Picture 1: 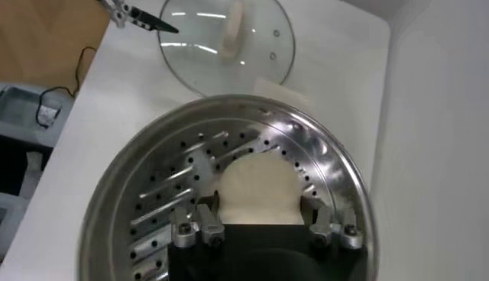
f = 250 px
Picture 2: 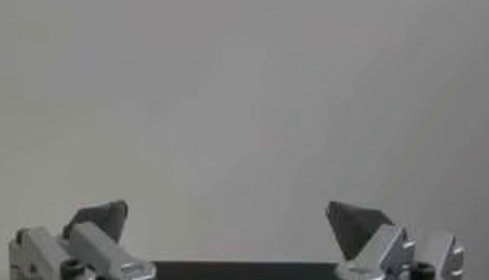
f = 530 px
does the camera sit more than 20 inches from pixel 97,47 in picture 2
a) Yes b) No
a
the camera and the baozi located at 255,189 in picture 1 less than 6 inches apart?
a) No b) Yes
a
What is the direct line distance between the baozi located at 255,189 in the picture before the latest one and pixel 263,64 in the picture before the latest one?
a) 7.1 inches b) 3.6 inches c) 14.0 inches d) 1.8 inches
c
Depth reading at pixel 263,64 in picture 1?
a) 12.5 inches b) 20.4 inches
b
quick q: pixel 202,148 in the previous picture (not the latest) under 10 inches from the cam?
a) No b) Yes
a
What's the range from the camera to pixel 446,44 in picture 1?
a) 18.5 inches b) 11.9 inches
a
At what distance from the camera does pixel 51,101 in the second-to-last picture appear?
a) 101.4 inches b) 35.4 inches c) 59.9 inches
b
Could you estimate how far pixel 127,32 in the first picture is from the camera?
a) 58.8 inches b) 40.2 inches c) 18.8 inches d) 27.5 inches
c
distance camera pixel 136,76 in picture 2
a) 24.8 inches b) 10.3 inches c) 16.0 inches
a
